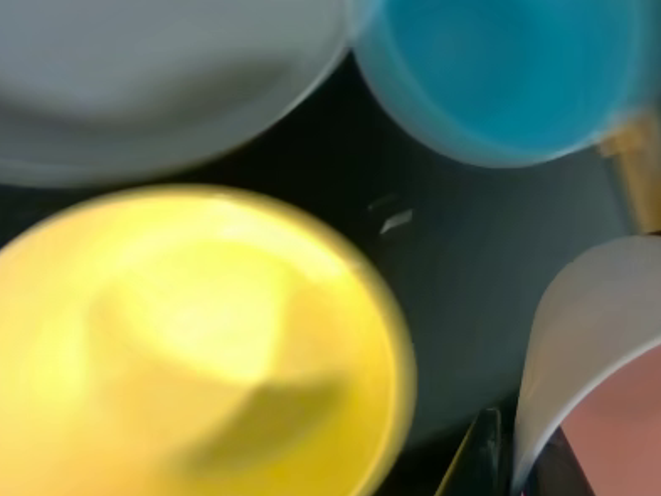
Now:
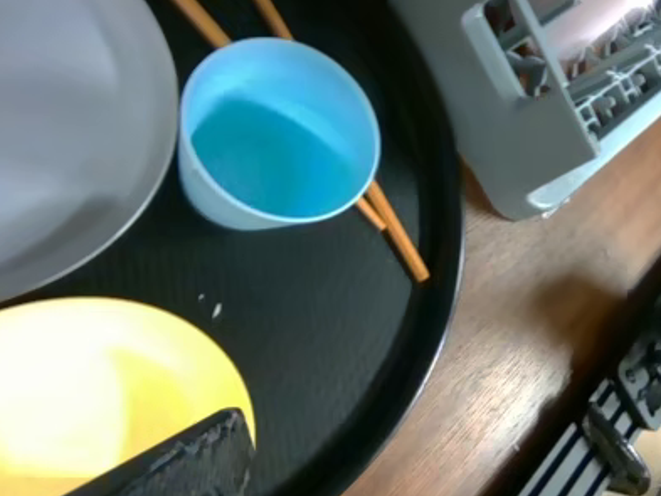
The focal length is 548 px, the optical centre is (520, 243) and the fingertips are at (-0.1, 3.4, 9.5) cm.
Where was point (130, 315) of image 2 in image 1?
[295, 236]
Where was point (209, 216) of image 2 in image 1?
[400, 121]
